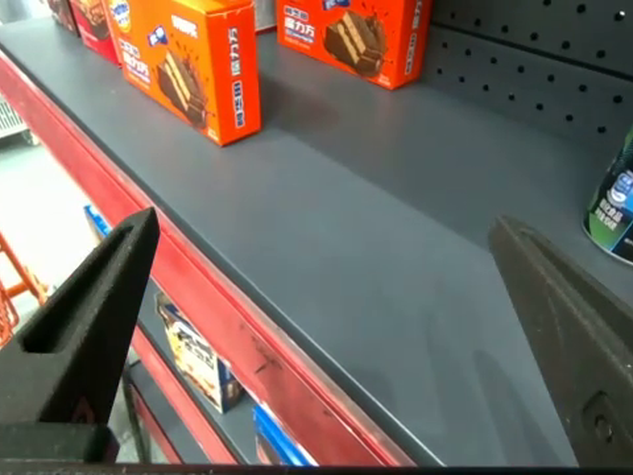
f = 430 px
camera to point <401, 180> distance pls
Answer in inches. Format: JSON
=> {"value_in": 12.6}
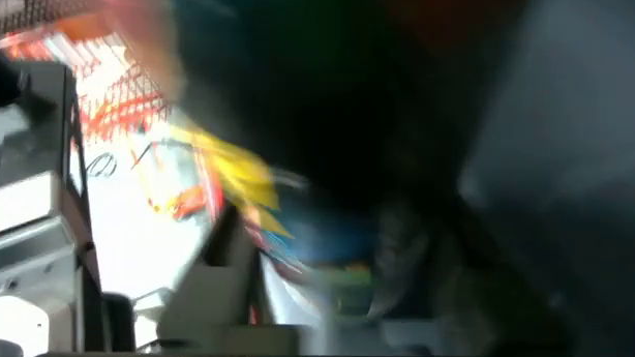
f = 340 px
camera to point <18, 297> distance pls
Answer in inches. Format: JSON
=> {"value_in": 12.0}
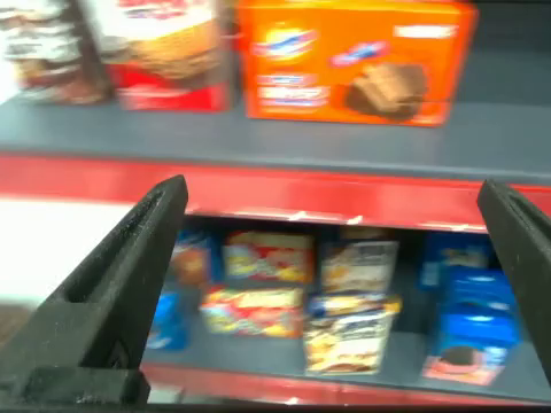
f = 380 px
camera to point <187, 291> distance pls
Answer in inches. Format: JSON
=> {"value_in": 26.6}
